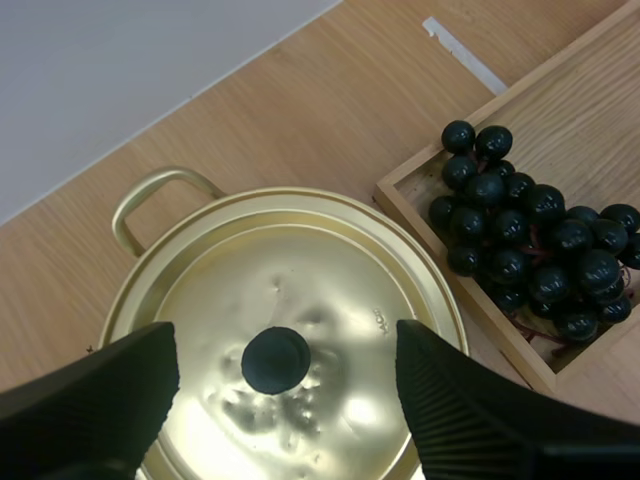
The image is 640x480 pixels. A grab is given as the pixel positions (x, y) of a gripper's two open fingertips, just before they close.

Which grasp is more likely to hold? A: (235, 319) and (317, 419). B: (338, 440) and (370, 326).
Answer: A

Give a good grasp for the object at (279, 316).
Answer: [[260, 415], [294, 304]]

